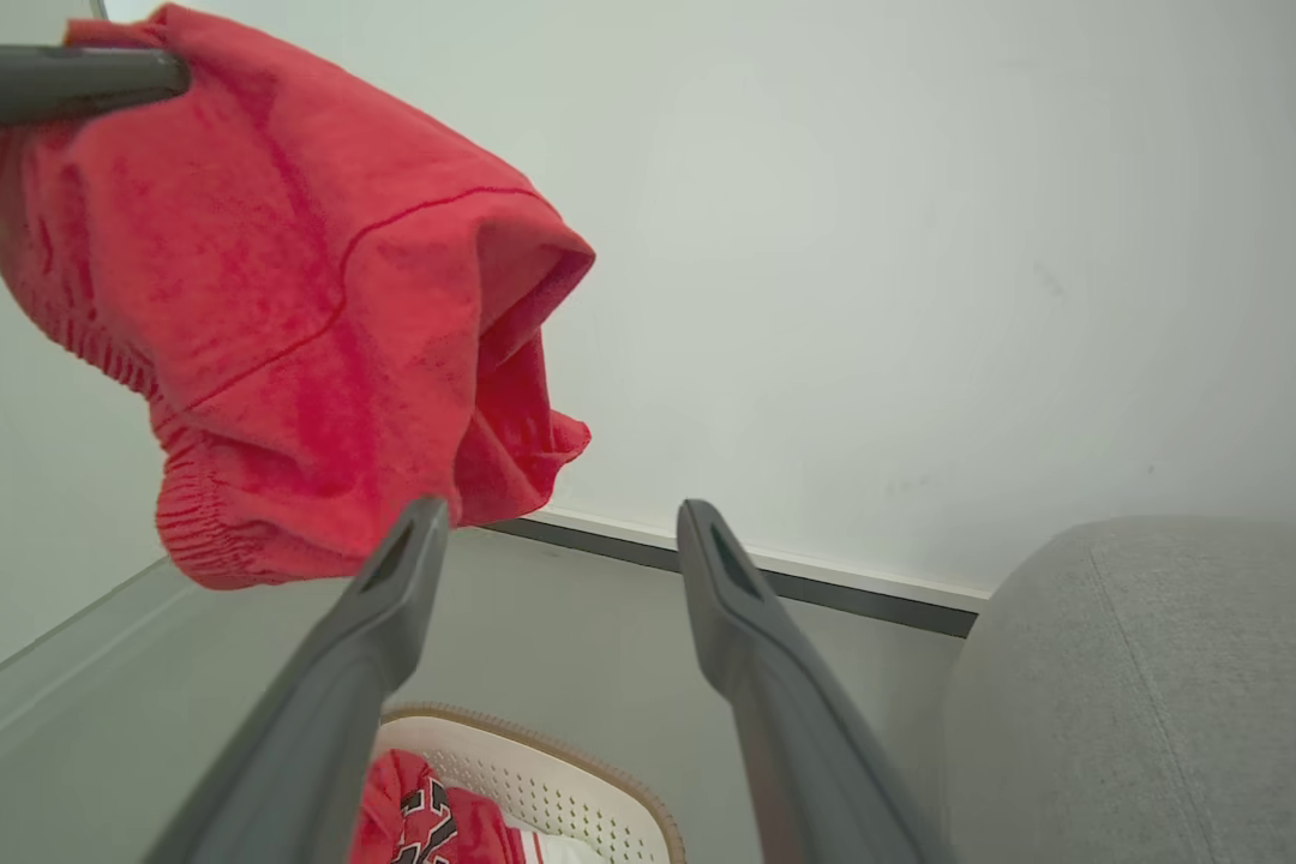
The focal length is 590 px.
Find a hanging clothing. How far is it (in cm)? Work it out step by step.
Location: (309, 300)
Edges: (114, 380), (490, 153)
Size in the image = √((490 - 114)² + (380 - 153)²) = 439 px
Real size ≈ 11.7 cm
Depth = focal length × real size / size in the image = 590 × 11.7 / 439 = 15.7 cm
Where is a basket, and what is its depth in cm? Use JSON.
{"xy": [573, 767], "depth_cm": 47.5}
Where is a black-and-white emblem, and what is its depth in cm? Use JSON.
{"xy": [424, 815], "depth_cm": 46.8}
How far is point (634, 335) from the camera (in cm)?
72.2
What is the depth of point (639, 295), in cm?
69.4
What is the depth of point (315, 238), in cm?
14.8
